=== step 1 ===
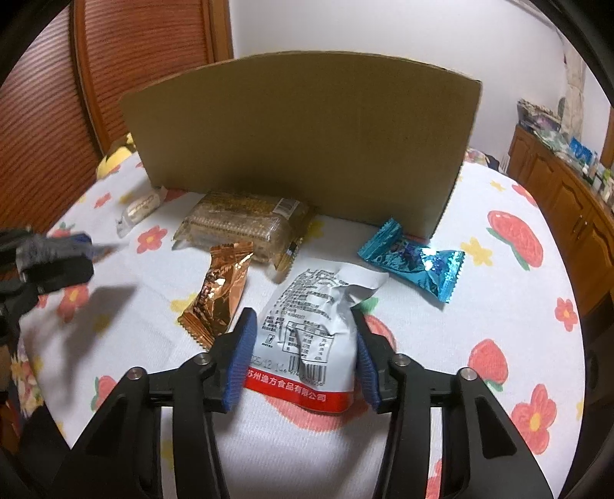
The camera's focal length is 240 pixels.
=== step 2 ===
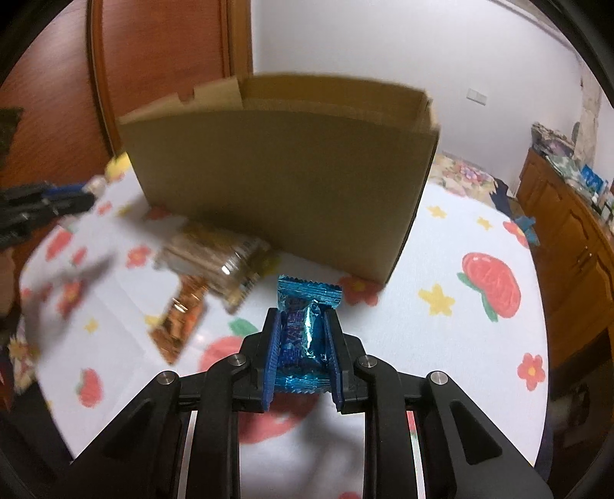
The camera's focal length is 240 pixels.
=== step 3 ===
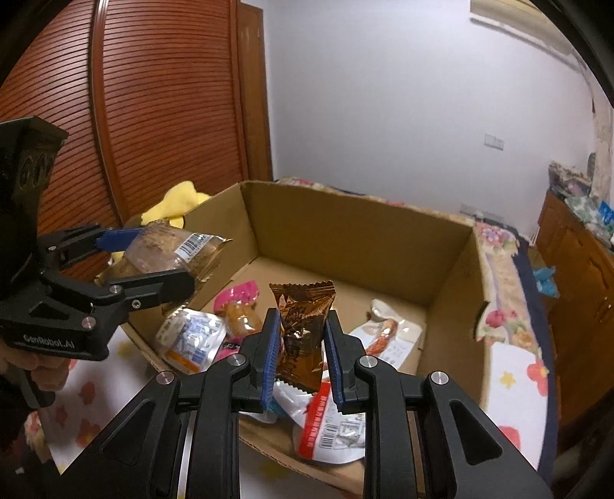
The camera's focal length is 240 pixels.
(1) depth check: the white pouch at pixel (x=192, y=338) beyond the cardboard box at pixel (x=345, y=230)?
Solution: No.
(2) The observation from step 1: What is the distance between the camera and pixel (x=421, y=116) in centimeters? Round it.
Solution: It's roughly 10 centimeters from the lens.
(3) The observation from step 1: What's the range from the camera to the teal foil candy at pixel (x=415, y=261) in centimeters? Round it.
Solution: 13 centimeters, roughly.
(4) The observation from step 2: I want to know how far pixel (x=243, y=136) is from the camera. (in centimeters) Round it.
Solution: I'd say 13 centimeters.
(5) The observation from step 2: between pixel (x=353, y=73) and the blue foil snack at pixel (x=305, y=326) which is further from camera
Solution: Pixel (x=353, y=73) is further.
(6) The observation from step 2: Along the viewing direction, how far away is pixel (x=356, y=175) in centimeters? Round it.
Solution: The camera is 12 centimeters from pixel (x=356, y=175).
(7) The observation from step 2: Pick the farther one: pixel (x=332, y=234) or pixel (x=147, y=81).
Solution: Pixel (x=147, y=81) is the more distant one.
